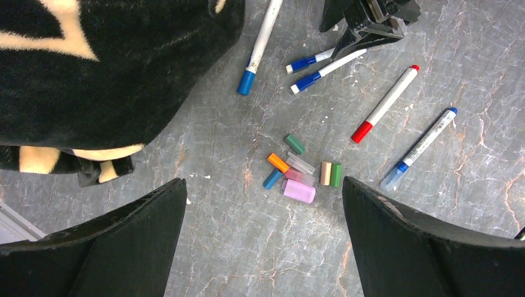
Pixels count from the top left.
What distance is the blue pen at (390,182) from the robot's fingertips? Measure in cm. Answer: 26.1 centimeters
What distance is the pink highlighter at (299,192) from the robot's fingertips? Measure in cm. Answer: 21.2 centimeters
